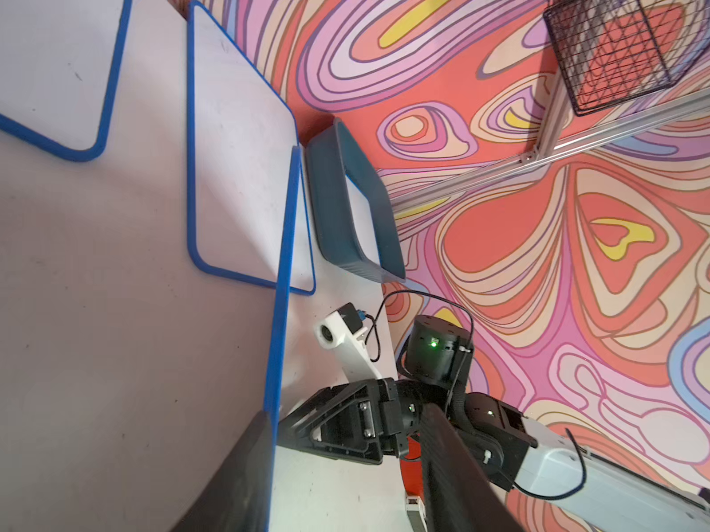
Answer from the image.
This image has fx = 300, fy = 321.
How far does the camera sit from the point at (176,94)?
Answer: ~264 mm
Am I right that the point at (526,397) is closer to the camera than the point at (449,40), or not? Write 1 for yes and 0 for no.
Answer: 0
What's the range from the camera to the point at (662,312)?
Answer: ~622 mm
